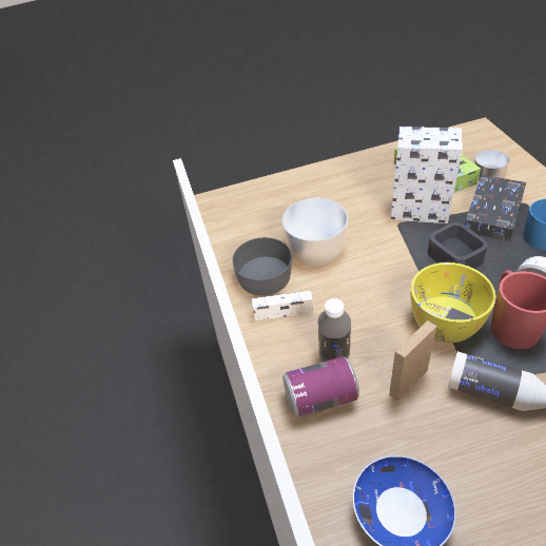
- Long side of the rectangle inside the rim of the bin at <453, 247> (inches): 3.0
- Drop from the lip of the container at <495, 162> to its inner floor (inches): 1.5
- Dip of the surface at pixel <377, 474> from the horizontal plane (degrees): 41
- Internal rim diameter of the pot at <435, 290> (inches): 5.1
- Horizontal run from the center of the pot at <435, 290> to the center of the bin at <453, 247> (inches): 6.7
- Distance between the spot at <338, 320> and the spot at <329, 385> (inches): 4.2
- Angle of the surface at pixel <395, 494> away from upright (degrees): 90
